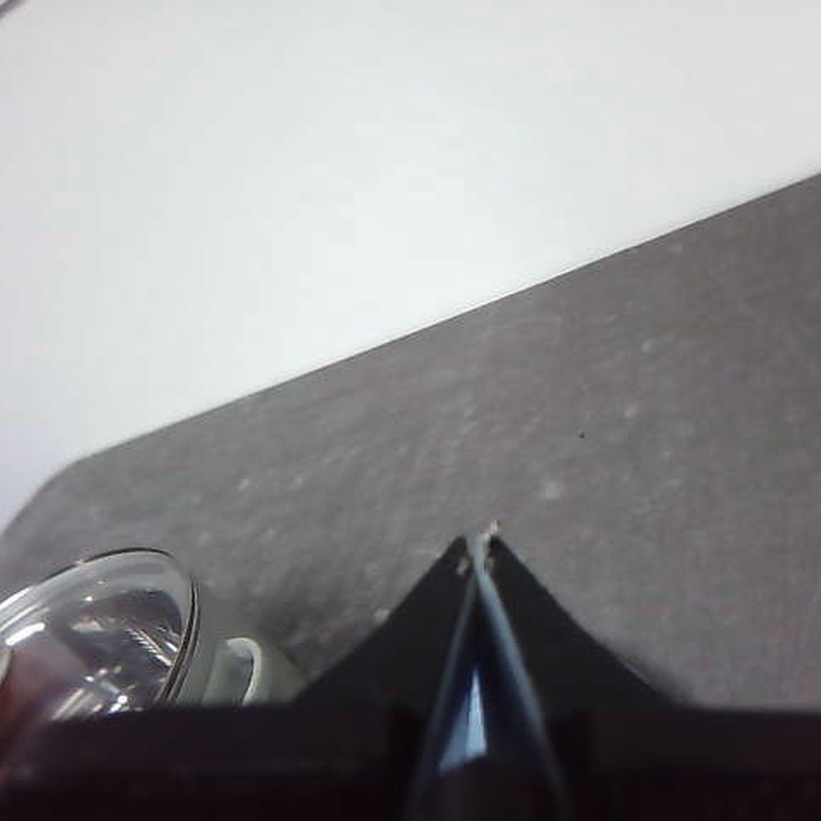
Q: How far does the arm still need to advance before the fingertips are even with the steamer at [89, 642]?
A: Looks like 268 mm.
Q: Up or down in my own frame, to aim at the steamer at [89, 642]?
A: Looks like down.
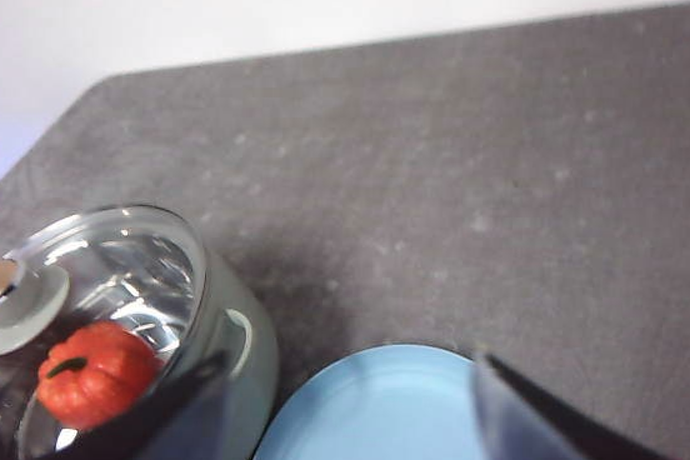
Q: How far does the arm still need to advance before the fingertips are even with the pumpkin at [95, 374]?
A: Looks like 219 mm.
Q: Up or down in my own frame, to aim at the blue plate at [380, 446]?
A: Looks like down.
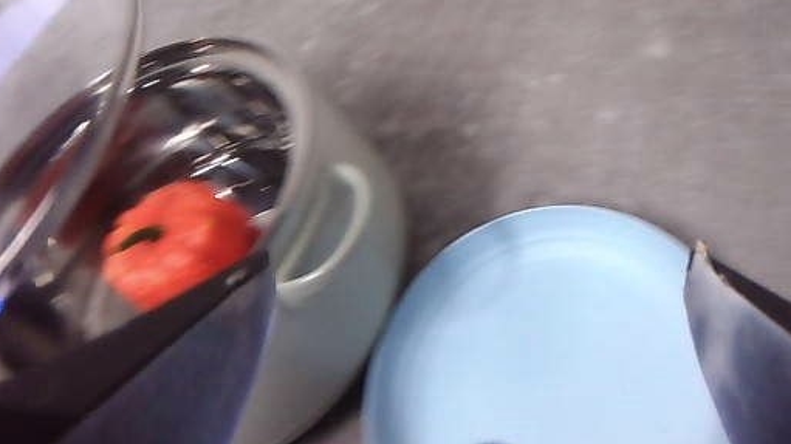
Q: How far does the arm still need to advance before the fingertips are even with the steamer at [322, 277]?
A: Looks like 159 mm.
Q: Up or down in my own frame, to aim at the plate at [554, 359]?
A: Looks like down.
